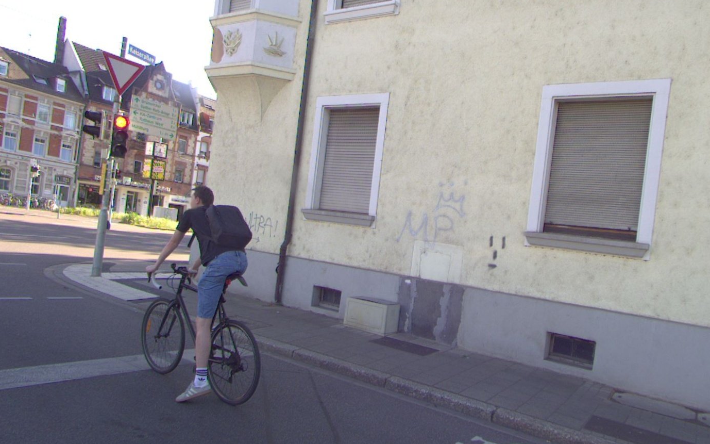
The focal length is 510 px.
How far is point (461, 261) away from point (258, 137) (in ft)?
15.7

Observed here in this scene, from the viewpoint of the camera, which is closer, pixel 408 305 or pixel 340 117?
pixel 408 305

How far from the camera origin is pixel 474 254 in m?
7.09

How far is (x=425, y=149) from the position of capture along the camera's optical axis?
7676 millimetres

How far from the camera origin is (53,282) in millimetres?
9693

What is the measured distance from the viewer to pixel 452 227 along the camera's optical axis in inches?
288

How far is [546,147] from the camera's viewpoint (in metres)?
6.57

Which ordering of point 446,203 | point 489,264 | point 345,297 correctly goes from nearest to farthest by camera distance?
1. point 489,264
2. point 446,203
3. point 345,297

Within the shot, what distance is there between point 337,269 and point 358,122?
2.41 metres

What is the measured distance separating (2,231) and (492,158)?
58.6ft

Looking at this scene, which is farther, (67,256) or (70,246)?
(70,246)

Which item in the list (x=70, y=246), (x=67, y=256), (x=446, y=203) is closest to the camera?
(x=446, y=203)

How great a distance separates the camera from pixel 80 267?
11791mm

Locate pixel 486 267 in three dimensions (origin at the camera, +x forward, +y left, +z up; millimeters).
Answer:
(6966, -1843, -616)

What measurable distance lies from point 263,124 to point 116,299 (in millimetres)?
3902

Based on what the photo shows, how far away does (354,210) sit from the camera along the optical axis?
28.3ft

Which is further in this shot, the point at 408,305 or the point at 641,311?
the point at 408,305

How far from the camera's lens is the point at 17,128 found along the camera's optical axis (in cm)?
5351

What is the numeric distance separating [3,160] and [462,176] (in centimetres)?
5758

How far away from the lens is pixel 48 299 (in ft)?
26.4

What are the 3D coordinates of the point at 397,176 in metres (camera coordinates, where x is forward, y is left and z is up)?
(7.98, -0.69, 0.69)

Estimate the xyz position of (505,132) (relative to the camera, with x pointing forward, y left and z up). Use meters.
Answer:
(6.94, -2.10, 1.19)

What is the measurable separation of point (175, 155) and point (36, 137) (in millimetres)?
15284
